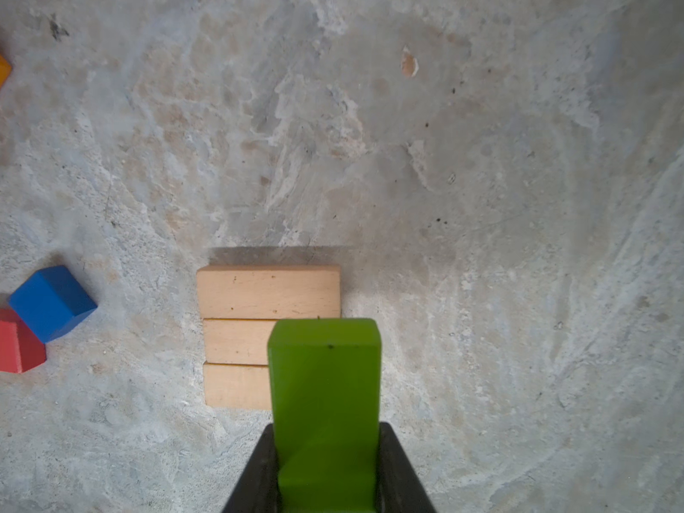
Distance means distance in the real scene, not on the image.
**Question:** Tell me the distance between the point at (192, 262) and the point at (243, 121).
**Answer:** Approx. 8cm

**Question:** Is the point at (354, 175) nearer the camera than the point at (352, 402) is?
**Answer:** No

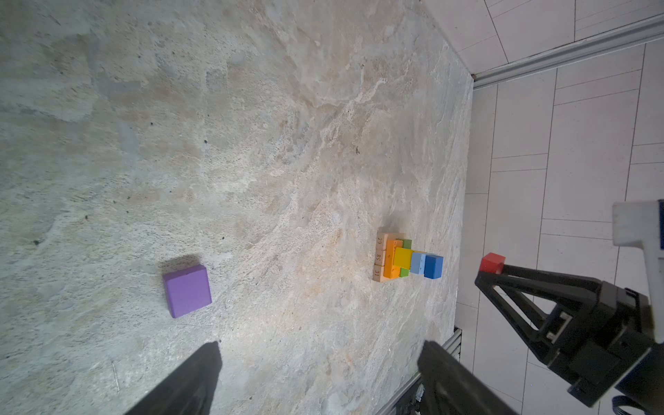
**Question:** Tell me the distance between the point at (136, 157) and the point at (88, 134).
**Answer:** Approx. 3cm

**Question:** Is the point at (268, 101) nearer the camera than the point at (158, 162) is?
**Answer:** No

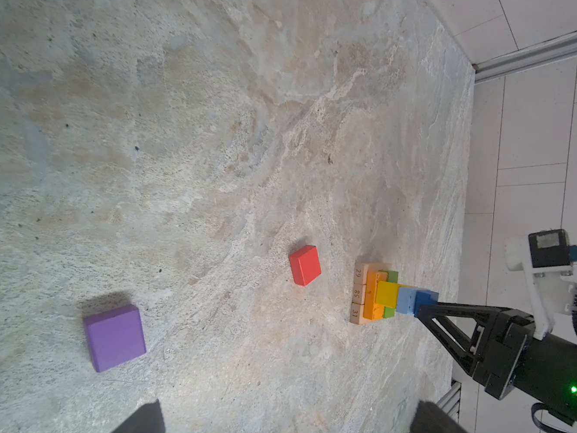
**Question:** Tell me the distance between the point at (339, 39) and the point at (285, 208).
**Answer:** Approx. 20cm

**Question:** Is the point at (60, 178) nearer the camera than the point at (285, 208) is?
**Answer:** Yes

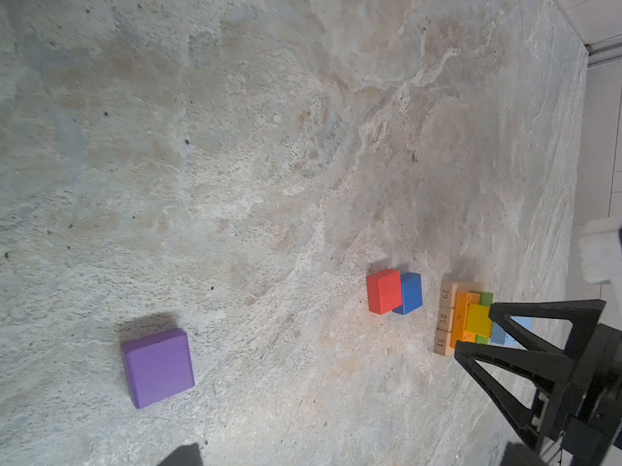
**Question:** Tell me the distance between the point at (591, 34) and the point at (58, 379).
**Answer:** Approx. 87cm

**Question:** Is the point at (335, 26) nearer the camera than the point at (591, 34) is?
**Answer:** Yes

